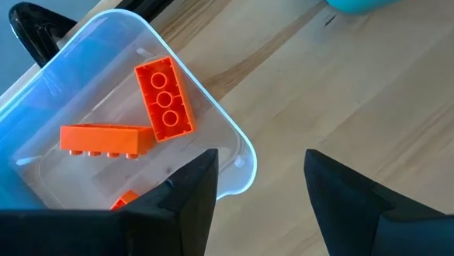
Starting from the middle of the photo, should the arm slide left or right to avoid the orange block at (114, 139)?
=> right
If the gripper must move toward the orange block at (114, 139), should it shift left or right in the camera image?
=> left
